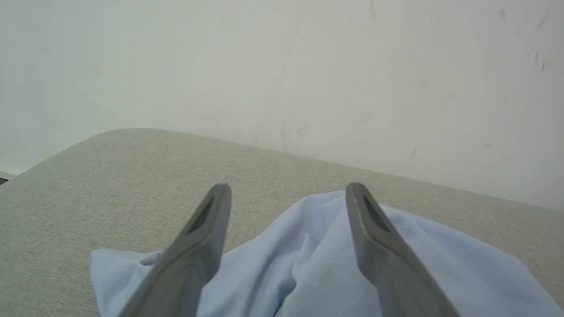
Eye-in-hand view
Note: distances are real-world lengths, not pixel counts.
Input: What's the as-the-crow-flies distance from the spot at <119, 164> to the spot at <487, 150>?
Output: ~62.3 cm.
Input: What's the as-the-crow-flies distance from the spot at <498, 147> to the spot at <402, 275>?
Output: ~61.1 cm.
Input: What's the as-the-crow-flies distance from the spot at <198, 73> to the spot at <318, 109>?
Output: ~24.9 cm.
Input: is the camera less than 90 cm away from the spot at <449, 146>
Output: Yep.
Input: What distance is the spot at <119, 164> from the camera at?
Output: ~38.7 cm.
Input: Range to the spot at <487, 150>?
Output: ~54.6 cm.
